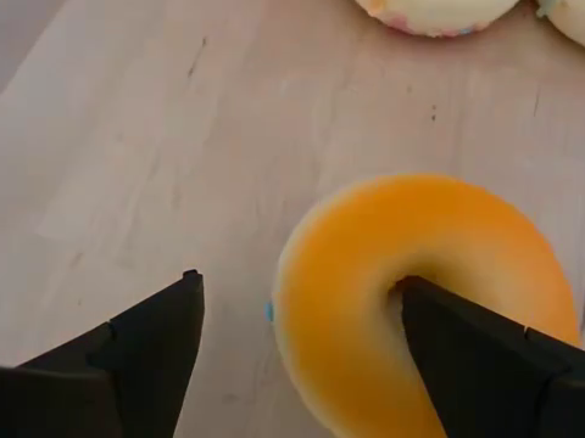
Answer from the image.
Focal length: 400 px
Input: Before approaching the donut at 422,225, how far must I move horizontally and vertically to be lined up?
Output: 0.034 m to the right; 0.017 m up
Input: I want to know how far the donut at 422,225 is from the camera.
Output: 0.110 m
